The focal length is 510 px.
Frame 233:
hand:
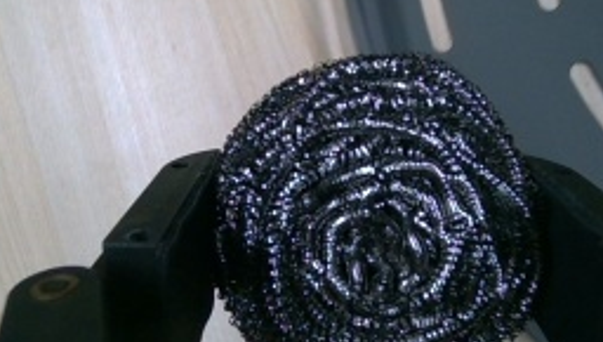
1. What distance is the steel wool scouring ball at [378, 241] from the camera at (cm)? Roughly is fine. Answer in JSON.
{"answer_cm": 7}
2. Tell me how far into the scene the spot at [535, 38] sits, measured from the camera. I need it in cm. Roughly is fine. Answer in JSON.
{"answer_cm": 18}
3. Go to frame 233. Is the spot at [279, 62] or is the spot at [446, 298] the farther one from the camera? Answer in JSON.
{"answer": "spot at [279, 62]"}
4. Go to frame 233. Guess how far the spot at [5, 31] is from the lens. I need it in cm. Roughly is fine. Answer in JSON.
{"answer_cm": 20}
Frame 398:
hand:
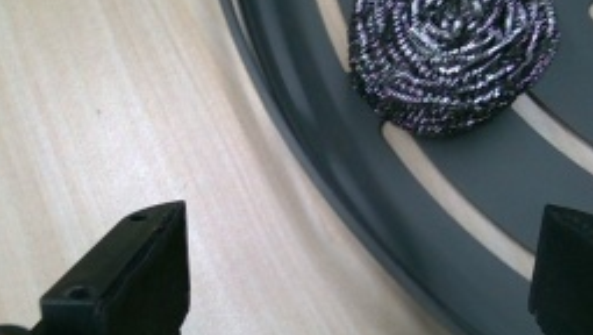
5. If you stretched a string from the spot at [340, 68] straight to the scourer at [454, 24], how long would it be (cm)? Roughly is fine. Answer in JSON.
{"answer_cm": 5}
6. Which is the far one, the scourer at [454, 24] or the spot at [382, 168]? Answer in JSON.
{"answer": "spot at [382, 168]"}
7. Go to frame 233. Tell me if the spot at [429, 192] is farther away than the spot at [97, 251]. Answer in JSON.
{"answer": false}
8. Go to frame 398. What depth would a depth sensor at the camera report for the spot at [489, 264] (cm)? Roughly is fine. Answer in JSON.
{"answer_cm": 16}
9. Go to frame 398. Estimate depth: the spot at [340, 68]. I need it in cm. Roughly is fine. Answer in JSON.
{"answer_cm": 18}
